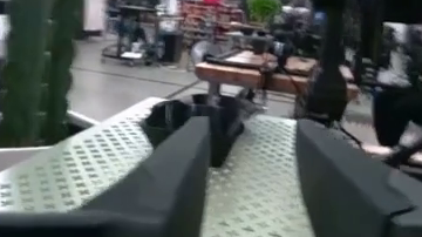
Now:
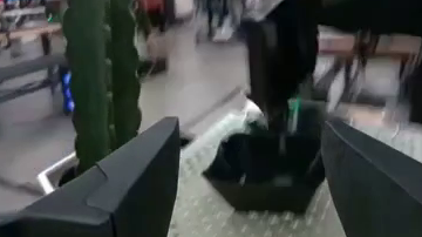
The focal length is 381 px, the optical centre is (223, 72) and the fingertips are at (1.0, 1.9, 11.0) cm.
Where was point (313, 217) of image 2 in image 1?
[229, 169]
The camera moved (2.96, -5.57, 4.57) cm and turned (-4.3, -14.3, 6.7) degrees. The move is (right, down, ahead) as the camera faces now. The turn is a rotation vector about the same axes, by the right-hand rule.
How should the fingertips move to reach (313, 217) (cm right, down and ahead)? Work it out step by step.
Match in image 1: (229, 169)
Lens distortion: small
Without the rotation = (229, 169) rotated by (4.3, 14.3, -6.7) degrees = (336, 135)
Shift in y = 135 − 217 = -82 px
Pixels from centre = 135 − 72 = 63 px
Depth = (focal length × move down − pixels from centre × move ahead) ÷ shift = (381 × (-5.57) − 63 × 4.57) ÷ (-82) = (-2122.17 − 287.91) ÷ (-82) = -2410.08 ÷ (-82) = 29.4 cm
Right of the camera = (x − centre x) × depth ÷ focal length = (313 − 223) × 29.4 ÷ 381 = 6.9 cm
Down from the camera = (y − centre y) × depth ÷ focal length = (217 − 72) × 29.4 ÷ 381 = 11.2 cm
Offset = (right, down, depth) − fingertips = (6.9, 11.2, 29.4) − (1.0, 1.9, 11.0) = (5.9, 9.3, 18.4) cm
Would closing now pinch that exact spot? no
